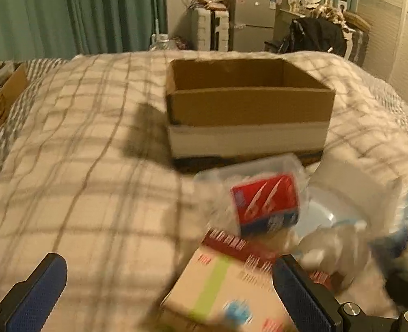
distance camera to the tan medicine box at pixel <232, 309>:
12.4 centimetres
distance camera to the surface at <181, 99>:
27.6 centimetres
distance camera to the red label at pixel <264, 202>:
18.2 centimetres
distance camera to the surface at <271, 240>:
18.8 centimetres
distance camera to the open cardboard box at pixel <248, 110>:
28.9 centimetres
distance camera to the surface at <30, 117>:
36.7 centimetres
